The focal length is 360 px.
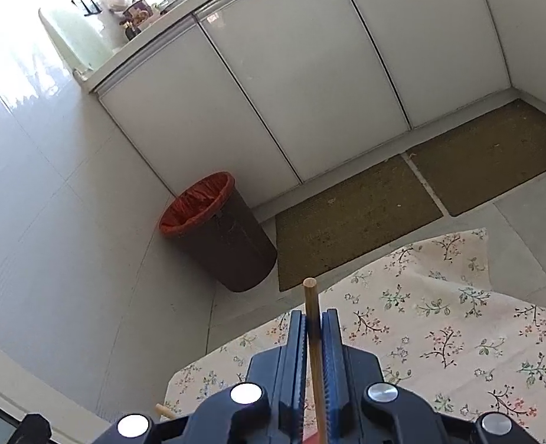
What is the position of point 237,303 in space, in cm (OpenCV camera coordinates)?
(-11.0, 24.6, 108.9)

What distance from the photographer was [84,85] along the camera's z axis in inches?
38.26

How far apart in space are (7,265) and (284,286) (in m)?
0.725

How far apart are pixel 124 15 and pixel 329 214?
4.029 feet

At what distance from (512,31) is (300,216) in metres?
0.923

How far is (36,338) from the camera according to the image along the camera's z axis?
54.0 centimetres

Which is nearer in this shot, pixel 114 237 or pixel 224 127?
pixel 114 237

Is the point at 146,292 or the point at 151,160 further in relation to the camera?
the point at 151,160

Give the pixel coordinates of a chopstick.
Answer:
[315, 352]

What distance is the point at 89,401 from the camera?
1.886ft

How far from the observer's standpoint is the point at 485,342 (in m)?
0.348

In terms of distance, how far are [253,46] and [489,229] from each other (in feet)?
2.600

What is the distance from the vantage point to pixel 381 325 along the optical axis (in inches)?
17.42

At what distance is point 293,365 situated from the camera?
89 mm

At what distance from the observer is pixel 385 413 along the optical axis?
0.212ft

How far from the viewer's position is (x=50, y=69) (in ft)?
2.761

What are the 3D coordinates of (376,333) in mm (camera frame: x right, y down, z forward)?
(131, 143, 439)

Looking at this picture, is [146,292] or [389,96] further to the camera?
[389,96]
